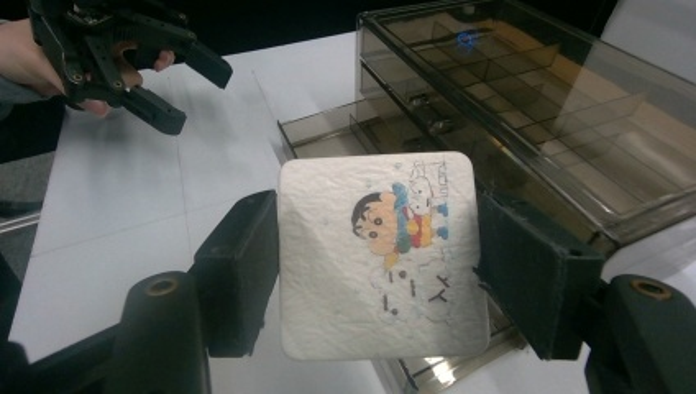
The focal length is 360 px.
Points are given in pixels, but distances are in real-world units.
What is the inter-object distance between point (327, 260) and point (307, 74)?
35.2cm

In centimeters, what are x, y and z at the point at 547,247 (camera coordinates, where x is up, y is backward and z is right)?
(-1.0, -7.1, 4.0)

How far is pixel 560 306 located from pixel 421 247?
1.43 inches

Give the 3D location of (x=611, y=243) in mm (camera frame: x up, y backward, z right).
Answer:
(-17, -124, 92)

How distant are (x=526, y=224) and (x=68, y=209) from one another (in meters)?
0.325

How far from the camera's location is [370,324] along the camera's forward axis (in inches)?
3.67

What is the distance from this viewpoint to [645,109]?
207mm

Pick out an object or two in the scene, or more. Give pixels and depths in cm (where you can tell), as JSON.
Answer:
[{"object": "smoky transparent drawer box", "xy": [527, 107]}, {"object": "bottom drawer", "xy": [329, 138], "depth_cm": 32.0}, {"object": "square white coaster", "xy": [381, 253], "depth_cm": 9.7}]

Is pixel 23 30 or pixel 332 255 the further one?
pixel 23 30

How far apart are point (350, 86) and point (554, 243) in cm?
34.9

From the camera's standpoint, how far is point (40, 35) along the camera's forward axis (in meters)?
0.241

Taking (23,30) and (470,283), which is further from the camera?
(23,30)

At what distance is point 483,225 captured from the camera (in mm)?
95

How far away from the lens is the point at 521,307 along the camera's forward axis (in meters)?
0.079

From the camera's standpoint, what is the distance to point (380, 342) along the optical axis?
92 mm

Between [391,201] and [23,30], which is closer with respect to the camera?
[391,201]

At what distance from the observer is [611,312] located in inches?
2.43

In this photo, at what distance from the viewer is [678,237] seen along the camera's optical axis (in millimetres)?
149
